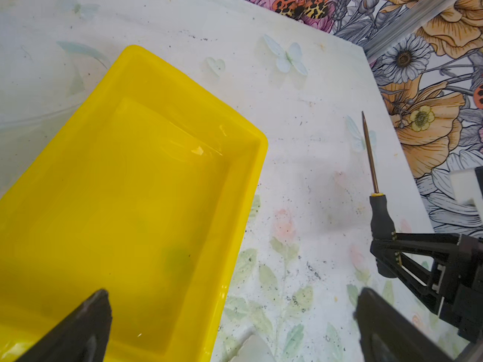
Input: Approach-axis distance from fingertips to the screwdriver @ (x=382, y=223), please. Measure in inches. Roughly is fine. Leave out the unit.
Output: 7
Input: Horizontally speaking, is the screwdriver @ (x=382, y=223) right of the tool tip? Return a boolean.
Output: true
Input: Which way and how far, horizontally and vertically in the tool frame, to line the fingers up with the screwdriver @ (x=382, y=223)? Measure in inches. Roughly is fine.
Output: right by 7; down by 4
